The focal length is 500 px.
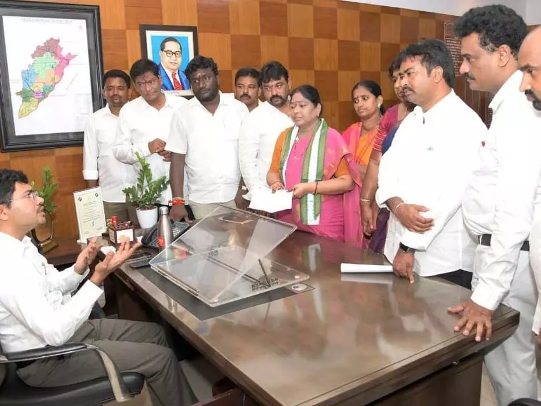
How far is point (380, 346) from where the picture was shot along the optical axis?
1393mm

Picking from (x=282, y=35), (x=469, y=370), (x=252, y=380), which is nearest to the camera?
(x=252, y=380)

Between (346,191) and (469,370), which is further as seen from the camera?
(346,191)

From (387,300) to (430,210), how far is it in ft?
1.48

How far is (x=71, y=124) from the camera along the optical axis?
3766 mm

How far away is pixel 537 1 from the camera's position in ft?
21.0

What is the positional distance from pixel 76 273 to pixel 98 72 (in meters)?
2.09

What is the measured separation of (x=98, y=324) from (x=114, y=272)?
1.01ft

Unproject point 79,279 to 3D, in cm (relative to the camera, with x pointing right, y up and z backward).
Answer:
(-85, -34, -224)

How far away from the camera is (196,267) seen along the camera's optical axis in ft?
6.94

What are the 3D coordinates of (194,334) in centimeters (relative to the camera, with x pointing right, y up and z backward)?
(-24, -41, -155)

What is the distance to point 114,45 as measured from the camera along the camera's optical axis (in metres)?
3.84

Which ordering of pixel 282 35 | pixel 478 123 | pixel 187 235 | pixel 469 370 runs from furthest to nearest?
pixel 282 35, pixel 187 235, pixel 478 123, pixel 469 370

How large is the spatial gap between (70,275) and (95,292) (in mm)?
469

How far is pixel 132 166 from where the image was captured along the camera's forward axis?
370 cm

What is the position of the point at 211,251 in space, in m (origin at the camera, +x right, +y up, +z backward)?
(-0.27, -0.22, -2.25)

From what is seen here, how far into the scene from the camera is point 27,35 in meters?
3.50

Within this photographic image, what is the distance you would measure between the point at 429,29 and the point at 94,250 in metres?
5.01

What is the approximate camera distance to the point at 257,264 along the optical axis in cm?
202

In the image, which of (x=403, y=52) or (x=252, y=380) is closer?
(x=252, y=380)

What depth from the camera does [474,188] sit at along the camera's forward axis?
1.77m

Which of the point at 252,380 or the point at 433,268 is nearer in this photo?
the point at 252,380

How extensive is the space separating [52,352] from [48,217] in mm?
1673
